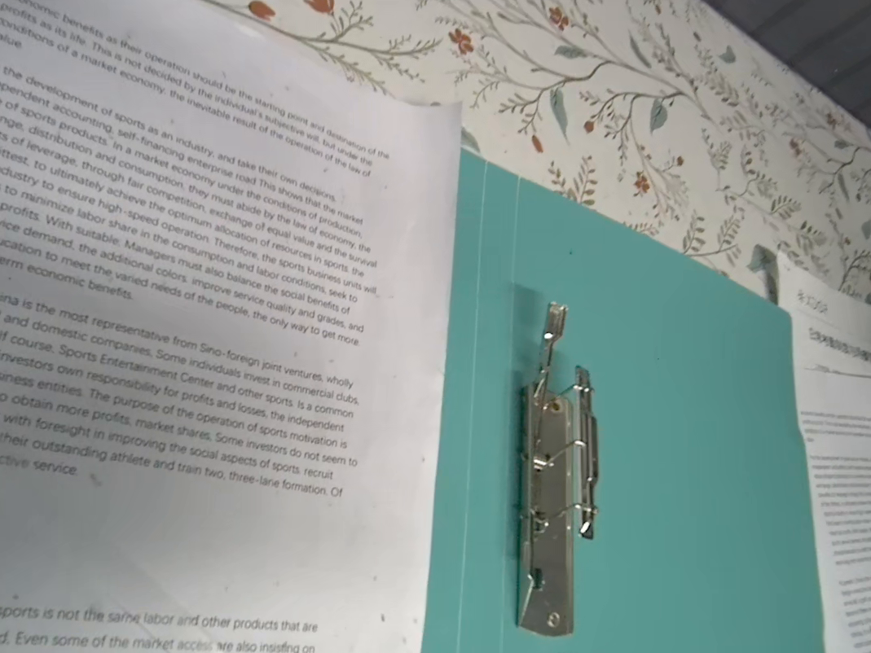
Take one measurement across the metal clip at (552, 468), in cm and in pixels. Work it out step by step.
Physical size ≈ 3.1 cm
Opposite edges: (524, 468), (597, 470)
Size in the image = √((597 − 524)² + (470 − 468)²) = 73 px
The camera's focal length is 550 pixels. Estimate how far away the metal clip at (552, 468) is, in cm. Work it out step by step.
Depth = focal length × physical size / size in the image = 550 × 3.1 / 73 = 23.4 cm
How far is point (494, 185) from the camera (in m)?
0.274
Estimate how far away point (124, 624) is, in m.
0.160
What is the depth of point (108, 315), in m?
0.178
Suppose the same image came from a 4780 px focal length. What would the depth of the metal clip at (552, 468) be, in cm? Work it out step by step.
Depth = focal length × physical size / size in the image = 4780 × 3.1 / 73 = 203.0 cm
